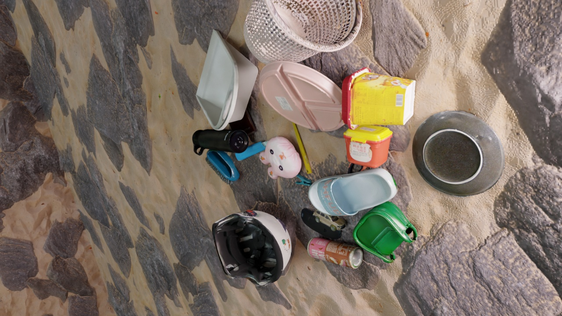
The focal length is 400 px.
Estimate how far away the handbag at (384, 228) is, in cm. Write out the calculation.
Opposite edges: (362, 248), (401, 211)
Real size parallel to the image plane ≈ 12.6 cm
Apparent size = √((401 - 362)² + (248 - 211)²) = 54 px
Depth = focal length · real size / apparent size = 400 · 12.6 / 54 = 93.3 cm
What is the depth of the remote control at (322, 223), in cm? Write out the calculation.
Opposite edges: (301, 218), (341, 230)
Real size parallel to the image plane ≈ 11.4 cm
Apparent size = √((341 - 301)² + (230 - 218)²) = 42 px
Depth = focal length · real size / apparent size = 400 · 11.4 / 42 = 108.6 cm
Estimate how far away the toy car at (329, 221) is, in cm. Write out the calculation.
Opposite edges: (313, 215), (345, 225)
Real size parallel to the image plane ≈ 9.0 cm
Apparent size = √((345 - 313)² + (225 - 215)²) = 34 px
Depth = focal length · real size / apparent size = 400 · 9.0 / 34 = 105.9 cm
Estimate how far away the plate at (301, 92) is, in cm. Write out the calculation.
Opposite edges: (258, 81), (344, 124)
Real size parallel to the image plane ≈ 21.8 cm
Apparent size = √((344 - 258)² + (124 - 81)²) = 96 px
Depth = focal length · real size / apparent size = 400 · 21.8 / 96 = 90.8 cm
